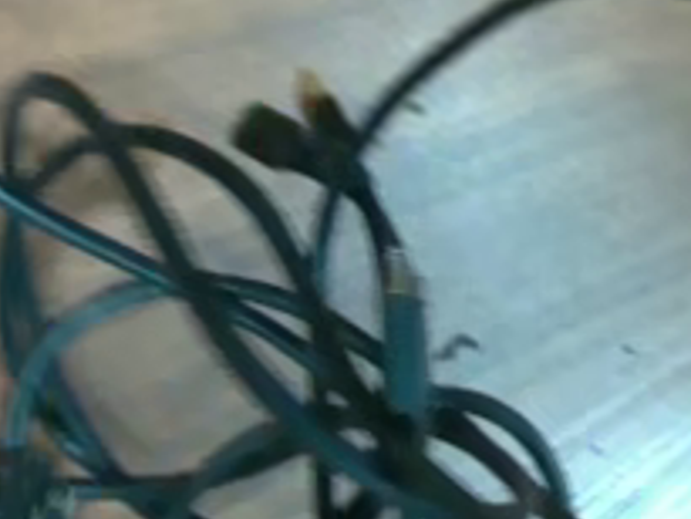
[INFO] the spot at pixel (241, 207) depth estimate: 0.348 meters
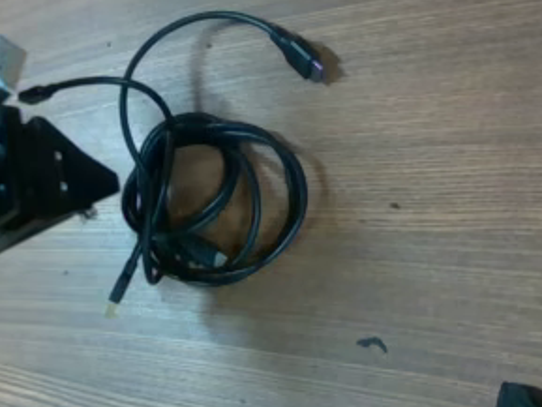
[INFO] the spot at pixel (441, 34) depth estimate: 0.386 meters
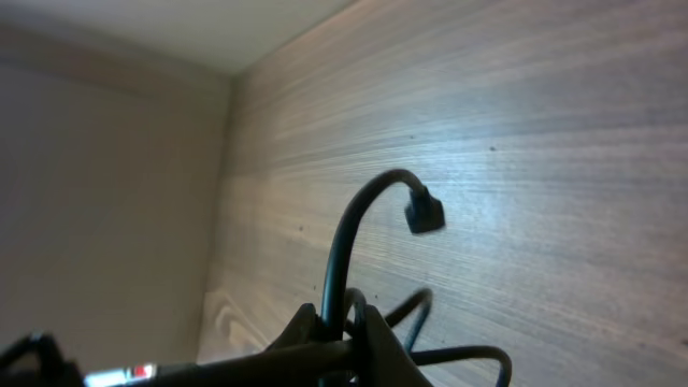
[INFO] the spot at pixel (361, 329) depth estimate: 0.079 meters
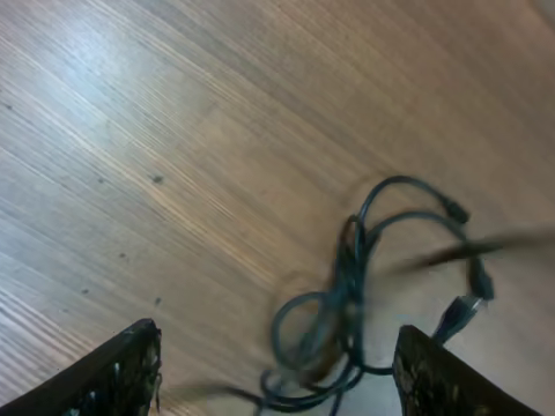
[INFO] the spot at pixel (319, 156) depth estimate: 0.341 meters
